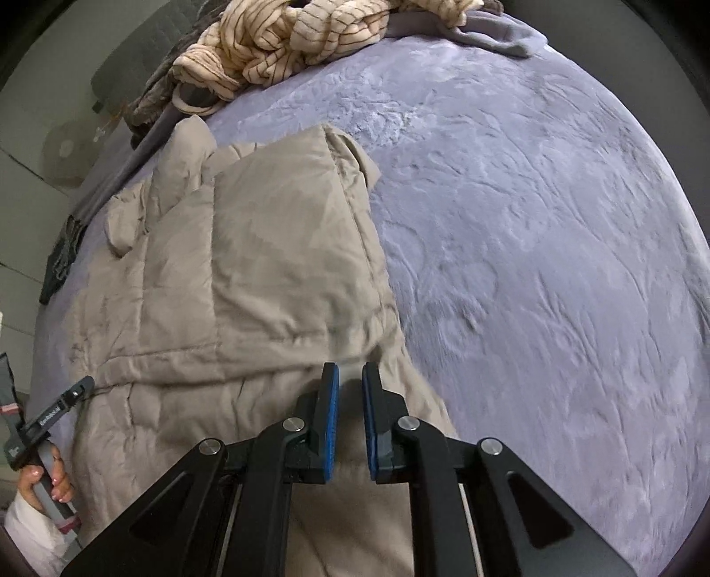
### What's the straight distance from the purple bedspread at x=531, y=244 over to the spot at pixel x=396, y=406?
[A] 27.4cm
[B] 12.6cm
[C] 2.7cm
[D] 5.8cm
B

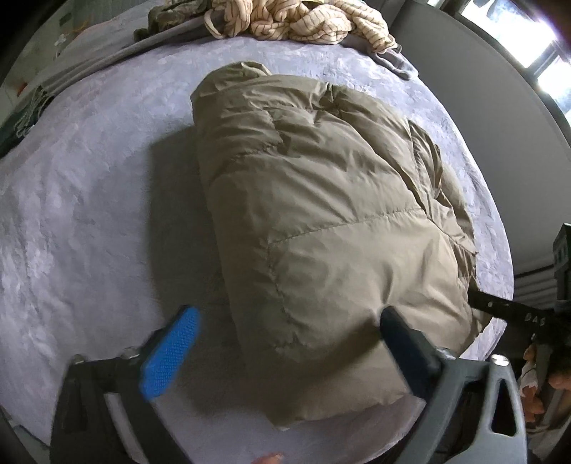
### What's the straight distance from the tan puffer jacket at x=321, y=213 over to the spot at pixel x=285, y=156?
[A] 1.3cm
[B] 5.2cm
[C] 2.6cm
B

